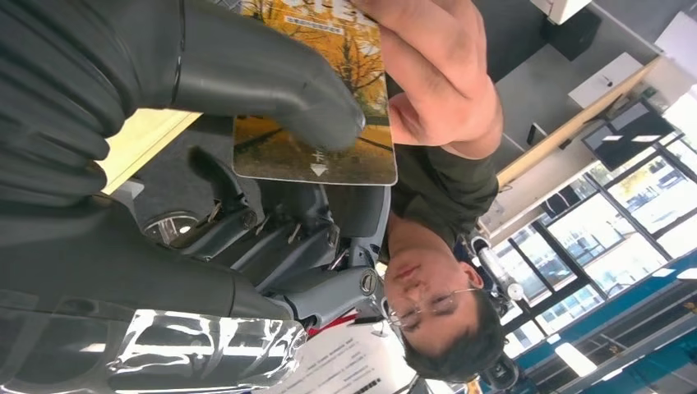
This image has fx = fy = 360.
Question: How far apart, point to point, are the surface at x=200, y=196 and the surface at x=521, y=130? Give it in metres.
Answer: Somewhere around 2.208 m.

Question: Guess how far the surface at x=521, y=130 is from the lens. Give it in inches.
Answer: It's about 99.8 in away.

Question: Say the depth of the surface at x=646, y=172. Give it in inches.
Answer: Its depth is about 163.8 in.

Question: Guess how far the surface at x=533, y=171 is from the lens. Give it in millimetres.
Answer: 2666 mm, roughly.

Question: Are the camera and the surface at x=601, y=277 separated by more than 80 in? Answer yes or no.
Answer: Yes

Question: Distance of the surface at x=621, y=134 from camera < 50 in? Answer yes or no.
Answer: No

